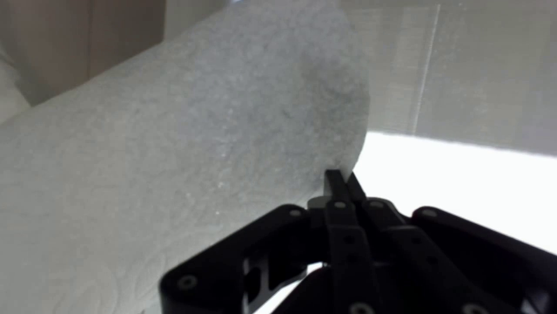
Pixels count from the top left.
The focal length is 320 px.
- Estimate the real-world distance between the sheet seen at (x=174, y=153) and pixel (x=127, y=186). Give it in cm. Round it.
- 3 cm
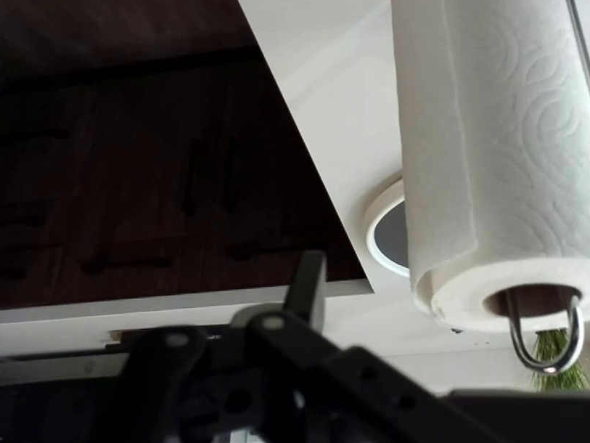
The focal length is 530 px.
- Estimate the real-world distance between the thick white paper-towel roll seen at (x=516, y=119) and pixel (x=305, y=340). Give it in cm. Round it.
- 15 cm
